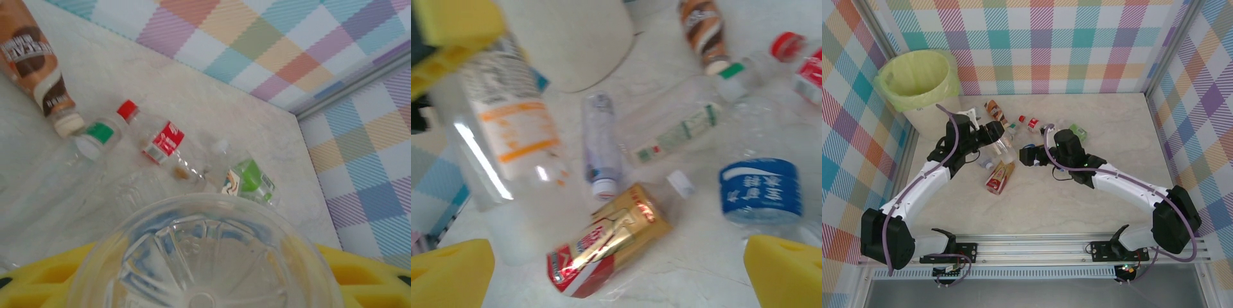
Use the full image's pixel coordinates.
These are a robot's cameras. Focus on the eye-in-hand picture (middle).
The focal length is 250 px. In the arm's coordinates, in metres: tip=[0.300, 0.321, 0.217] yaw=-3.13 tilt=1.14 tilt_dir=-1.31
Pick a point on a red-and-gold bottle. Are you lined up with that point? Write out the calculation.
Red-and-gold bottle: pixel (610, 247)
Where the gripper would land if lowered straight down: (720, 299)
Error right in the picture ~ -0.086 m
Error up in the picture ~ 0.047 m
Picture right, in the arm's axes = (cos(yaw), sin(yaw)) = (cos(-3.13), sin(-3.13)) = (-1.000, -0.012)
Picture up, in the arm's axes = (-sin(yaw), cos(yaw)) = (0.012, -1.000)
Move = error right * picture right + error up * picture up = -0.086 * (-1.000, -0.012) + 0.047 * (0.012, -1.000) = (0.087, -0.046) m
New position = tip + move = (0.300, 0.321) + (0.087, -0.046) = (0.387, 0.275) m
Length of the move = sqrt(0.087**2 + (-0.046)**2) = 0.098 m
Lined up (within 0.02 m)? 0.098 >= 0.02, so no
